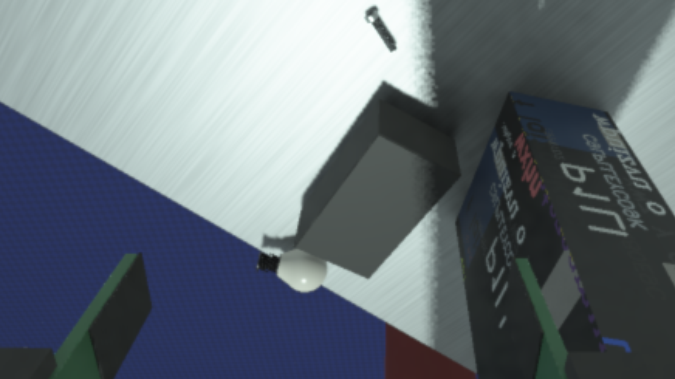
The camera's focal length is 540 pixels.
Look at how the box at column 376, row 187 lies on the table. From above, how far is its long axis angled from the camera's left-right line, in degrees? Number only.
61
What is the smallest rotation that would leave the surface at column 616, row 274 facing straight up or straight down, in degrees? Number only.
90
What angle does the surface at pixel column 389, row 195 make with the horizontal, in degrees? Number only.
0
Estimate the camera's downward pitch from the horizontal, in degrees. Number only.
50
